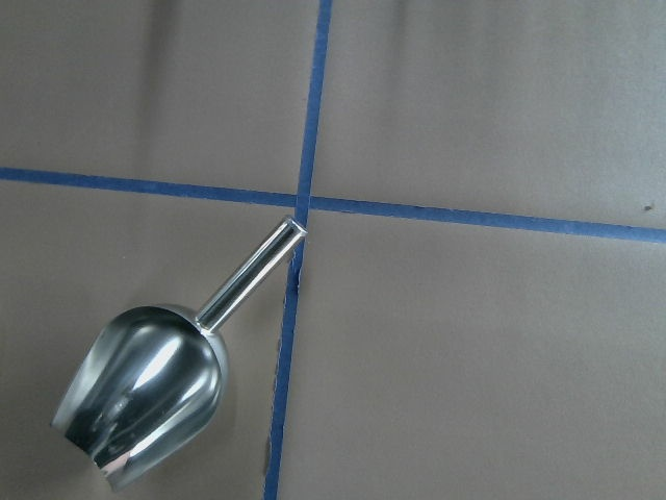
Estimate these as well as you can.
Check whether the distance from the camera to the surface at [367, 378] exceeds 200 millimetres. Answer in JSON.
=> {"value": true}
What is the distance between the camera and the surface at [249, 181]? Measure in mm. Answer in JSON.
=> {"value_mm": 373}
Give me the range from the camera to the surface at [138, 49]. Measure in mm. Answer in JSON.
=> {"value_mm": 383}
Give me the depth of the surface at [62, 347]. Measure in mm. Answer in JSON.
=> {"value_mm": 372}
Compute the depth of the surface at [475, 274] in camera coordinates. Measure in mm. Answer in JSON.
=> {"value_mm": 362}
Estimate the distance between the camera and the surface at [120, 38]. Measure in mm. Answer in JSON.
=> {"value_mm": 384}
